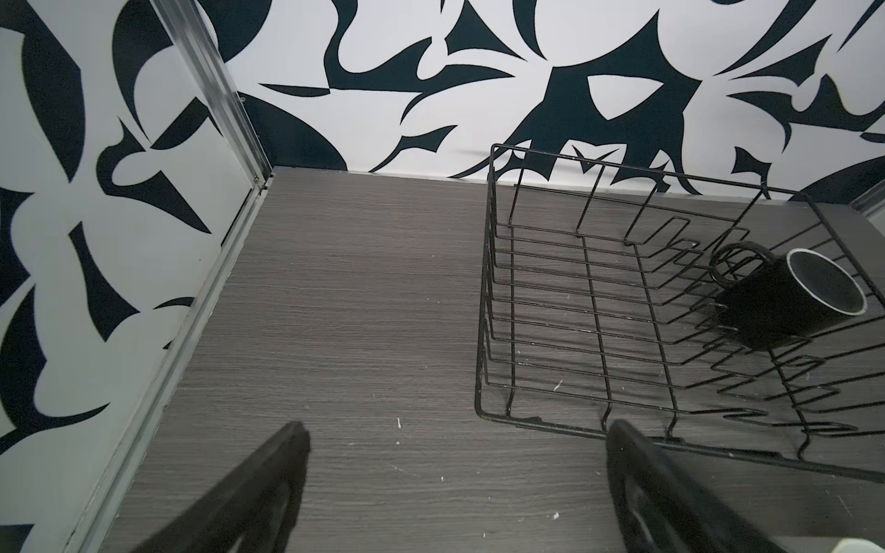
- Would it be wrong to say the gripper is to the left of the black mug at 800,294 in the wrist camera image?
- no
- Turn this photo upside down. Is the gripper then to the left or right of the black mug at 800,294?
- right
